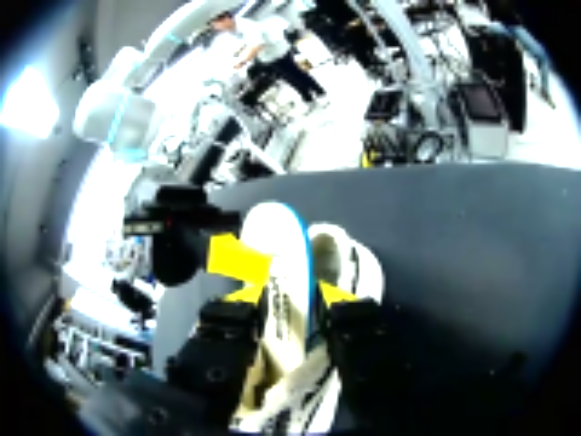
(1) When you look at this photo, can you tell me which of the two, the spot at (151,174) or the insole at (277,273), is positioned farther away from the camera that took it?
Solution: the spot at (151,174)
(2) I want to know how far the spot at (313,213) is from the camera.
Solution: 8.7 in
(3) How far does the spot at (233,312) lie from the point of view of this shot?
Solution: 3.1 in
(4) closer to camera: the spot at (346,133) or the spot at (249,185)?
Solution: the spot at (249,185)
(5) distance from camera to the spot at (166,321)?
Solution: 15.5 in
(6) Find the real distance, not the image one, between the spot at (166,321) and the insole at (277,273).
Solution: 20.4 in
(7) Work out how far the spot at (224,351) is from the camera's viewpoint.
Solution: 2.4 in
